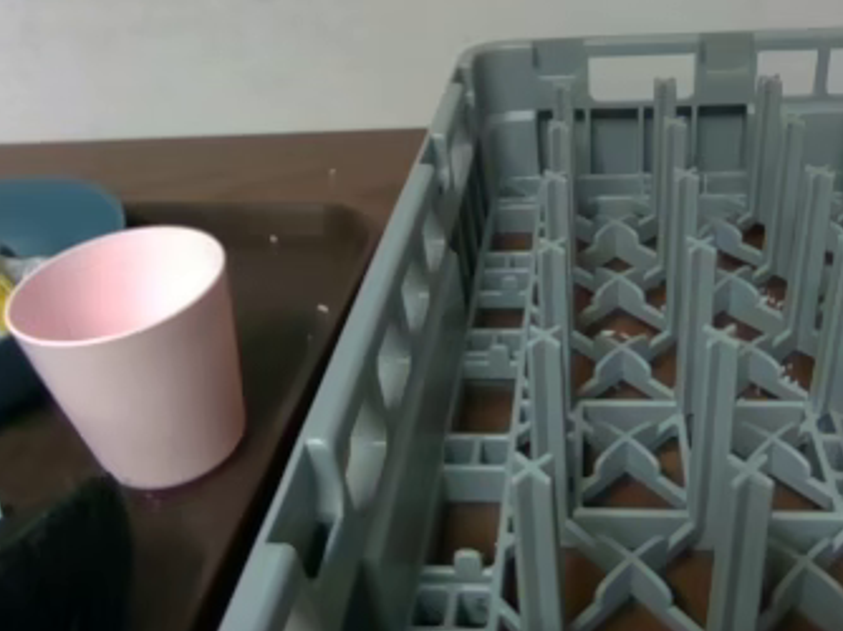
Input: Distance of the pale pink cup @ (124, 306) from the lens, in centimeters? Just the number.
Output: 33.3
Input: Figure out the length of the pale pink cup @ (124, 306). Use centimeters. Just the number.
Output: 10.1
